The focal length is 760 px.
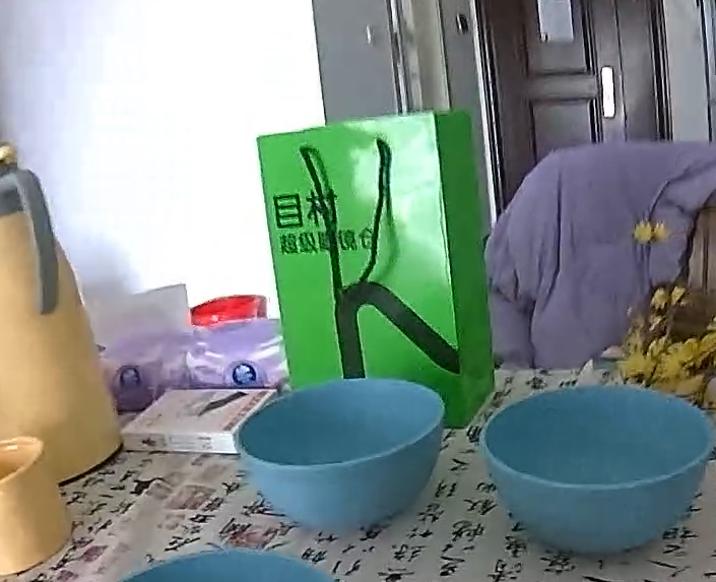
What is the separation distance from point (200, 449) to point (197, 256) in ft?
9.03

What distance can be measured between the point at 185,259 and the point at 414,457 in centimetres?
303.3

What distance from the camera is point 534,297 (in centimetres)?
126.2

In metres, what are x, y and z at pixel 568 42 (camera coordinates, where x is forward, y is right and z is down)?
(4.592, 1.295, -1.655)

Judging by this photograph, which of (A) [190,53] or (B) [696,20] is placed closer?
(A) [190,53]

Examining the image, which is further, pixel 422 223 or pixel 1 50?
pixel 1 50

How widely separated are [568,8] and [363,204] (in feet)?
14.70

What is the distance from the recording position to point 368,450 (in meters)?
0.58

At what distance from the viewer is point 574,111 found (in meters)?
4.69

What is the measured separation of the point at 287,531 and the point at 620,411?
25.3 cm

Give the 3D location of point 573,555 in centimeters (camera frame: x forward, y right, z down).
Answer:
(44.0, 13.5, 16.4)

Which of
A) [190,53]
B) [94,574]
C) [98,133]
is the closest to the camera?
[94,574]

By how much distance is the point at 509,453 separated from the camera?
48.9 cm

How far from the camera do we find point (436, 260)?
0.62 metres

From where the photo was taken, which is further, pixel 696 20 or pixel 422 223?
pixel 696 20

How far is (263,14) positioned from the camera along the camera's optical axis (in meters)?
2.90

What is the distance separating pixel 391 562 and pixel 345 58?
2910 millimetres

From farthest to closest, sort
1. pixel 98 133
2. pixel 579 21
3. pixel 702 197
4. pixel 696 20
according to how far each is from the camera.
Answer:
pixel 579 21 > pixel 696 20 > pixel 98 133 > pixel 702 197

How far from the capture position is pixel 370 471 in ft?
1.52

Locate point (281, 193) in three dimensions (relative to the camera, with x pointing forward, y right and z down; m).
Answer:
(0.668, -0.068, -0.088)

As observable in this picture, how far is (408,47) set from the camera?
3877 mm

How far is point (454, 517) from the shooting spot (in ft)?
1.68

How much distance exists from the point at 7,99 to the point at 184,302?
11.056ft
